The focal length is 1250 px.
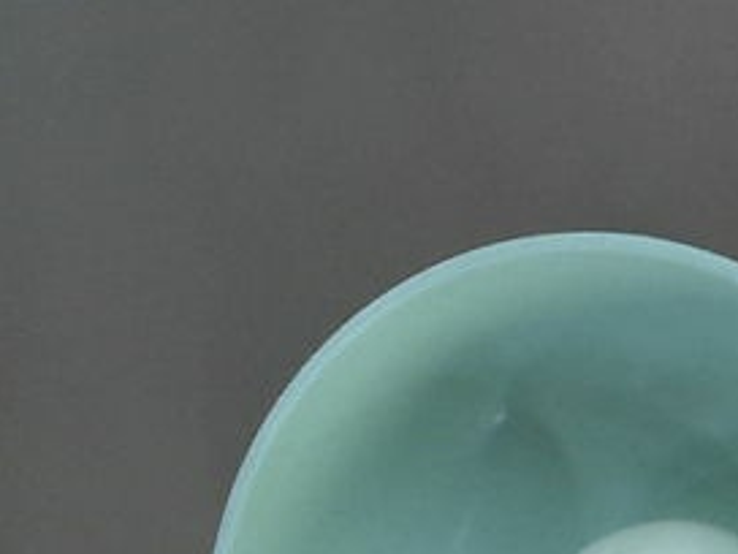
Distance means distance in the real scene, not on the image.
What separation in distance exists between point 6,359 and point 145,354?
0.04 metres

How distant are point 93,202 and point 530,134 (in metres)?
0.11

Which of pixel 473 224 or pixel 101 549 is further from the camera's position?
pixel 101 549

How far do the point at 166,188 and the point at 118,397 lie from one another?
51 mm

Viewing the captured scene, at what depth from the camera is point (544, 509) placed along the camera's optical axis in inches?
10.35

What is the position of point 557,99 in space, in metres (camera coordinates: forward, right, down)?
(0.277, 0.042, -0.040)

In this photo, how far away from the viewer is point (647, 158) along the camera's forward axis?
0.27 meters

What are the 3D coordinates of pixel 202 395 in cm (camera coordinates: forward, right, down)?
(30.0, -3.8, 2.7)

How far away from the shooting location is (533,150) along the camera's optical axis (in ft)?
0.91

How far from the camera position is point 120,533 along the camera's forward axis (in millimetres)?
302

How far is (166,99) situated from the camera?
31.2 cm

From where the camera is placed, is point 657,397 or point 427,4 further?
point 427,4

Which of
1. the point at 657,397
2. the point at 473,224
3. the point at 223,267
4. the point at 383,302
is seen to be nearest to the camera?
the point at 383,302

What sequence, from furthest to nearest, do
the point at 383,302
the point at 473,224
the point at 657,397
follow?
1. the point at 473,224
2. the point at 657,397
3. the point at 383,302

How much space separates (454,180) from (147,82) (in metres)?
0.08

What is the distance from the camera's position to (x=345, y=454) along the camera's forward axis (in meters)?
0.24

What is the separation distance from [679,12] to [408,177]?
72 mm

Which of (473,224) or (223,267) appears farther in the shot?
(223,267)

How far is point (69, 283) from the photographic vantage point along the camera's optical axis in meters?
0.32

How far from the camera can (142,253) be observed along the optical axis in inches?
12.18

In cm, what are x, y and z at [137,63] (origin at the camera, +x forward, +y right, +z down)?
(31.7, -5.8, -5.3)

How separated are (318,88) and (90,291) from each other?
0.244 feet

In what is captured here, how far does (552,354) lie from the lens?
24.6 cm
